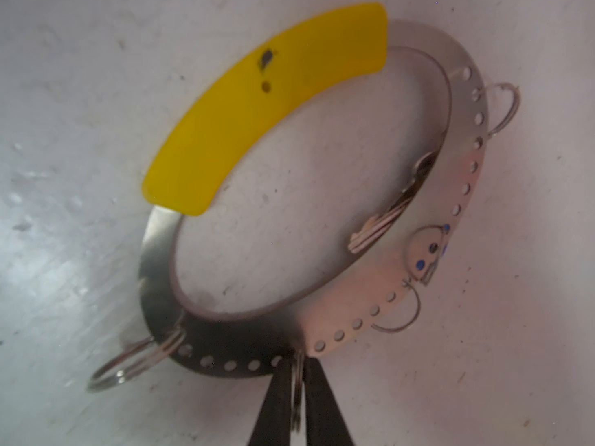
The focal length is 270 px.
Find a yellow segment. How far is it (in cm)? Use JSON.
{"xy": [332, 48], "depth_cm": 7.8}
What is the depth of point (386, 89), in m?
0.095
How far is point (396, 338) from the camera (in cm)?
12.6
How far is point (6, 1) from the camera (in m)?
0.056
